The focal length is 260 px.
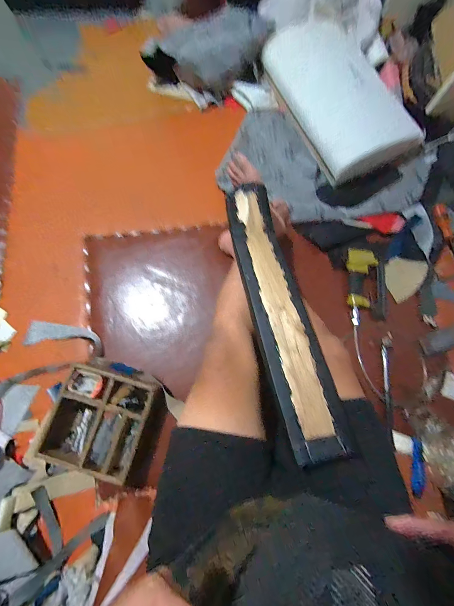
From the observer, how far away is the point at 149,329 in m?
0.73

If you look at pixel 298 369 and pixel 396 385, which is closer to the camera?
pixel 298 369

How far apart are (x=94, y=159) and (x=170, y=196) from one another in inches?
11.06

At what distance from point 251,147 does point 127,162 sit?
0.46 meters

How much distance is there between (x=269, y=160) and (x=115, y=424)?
3.078 feet

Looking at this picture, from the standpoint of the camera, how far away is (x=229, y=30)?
830 mm

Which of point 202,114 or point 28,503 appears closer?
point 28,503

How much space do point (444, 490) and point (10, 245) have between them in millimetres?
1378

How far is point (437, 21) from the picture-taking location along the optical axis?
87.3cm

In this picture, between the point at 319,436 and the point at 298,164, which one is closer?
the point at 319,436

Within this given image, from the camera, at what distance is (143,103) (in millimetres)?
976

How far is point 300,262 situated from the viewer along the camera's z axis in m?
0.86

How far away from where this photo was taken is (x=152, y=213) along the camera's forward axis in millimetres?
964

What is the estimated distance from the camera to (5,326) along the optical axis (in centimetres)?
74.8

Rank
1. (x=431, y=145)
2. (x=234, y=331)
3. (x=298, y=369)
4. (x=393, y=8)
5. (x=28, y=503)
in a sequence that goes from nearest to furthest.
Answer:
(x=298, y=369), (x=234, y=331), (x=28, y=503), (x=431, y=145), (x=393, y=8)

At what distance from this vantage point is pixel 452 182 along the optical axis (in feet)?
2.65

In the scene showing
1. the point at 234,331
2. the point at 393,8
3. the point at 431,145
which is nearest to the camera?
the point at 234,331

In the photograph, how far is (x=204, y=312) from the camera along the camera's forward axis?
0.76 metres

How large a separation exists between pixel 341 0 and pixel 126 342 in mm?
1414

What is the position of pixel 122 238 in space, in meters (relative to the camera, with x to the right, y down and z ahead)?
(-0.345, -0.211, 0.845)

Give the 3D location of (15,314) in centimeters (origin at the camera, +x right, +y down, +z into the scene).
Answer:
(-62.8, 3.5, 76.3)

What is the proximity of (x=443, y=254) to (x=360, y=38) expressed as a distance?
85.5 cm

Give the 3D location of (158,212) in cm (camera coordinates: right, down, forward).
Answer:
(-26.0, -34.0, 96.9)
